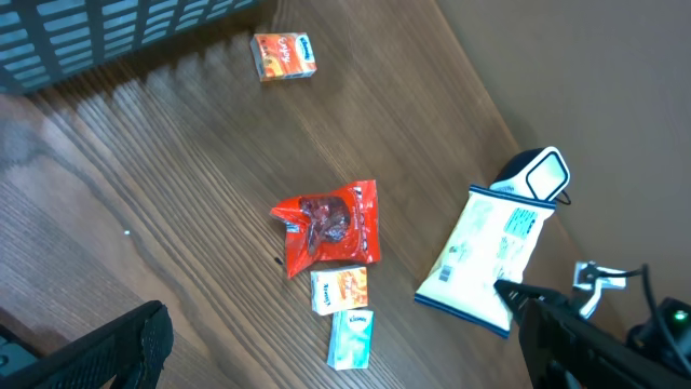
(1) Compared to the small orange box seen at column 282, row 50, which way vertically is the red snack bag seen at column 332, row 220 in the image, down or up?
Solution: down
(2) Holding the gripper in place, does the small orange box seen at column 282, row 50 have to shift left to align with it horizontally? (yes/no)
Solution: no
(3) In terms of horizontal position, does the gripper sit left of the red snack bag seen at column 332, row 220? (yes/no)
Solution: no
